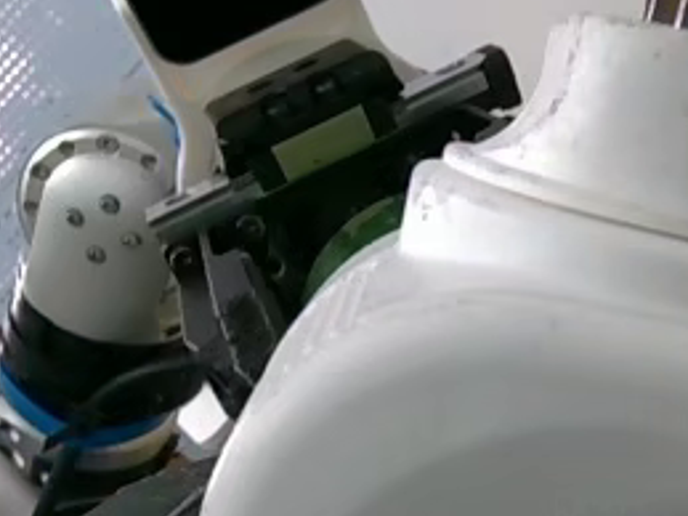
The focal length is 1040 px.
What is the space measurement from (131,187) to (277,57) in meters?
0.117

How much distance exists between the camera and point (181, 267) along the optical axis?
8.14 inches

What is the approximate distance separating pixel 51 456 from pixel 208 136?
0.584 ft

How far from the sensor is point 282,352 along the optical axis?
7.8cm

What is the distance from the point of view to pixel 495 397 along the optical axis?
64mm

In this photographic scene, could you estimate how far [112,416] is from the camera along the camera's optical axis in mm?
351

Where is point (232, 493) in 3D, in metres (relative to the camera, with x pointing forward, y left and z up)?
(0.069, 0.007, -0.016)

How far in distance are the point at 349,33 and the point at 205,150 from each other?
37mm

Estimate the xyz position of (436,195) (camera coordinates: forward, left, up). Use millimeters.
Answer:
(76, -7, 4)

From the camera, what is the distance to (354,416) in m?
0.066

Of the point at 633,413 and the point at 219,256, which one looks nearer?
the point at 633,413

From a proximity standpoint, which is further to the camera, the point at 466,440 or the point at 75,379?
the point at 75,379

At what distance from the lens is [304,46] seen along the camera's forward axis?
20.9 centimetres

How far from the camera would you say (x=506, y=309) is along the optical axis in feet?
0.215

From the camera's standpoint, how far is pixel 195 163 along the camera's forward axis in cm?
21.6

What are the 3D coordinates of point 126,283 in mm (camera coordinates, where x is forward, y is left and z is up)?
(326, 66, -9)

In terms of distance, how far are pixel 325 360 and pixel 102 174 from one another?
255mm

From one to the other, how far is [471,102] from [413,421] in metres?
0.144

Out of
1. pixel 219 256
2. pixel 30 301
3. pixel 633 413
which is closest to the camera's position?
pixel 633 413

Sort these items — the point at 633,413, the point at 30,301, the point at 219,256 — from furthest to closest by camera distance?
the point at 30,301, the point at 219,256, the point at 633,413

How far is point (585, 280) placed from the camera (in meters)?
0.067

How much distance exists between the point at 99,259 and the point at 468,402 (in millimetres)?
271
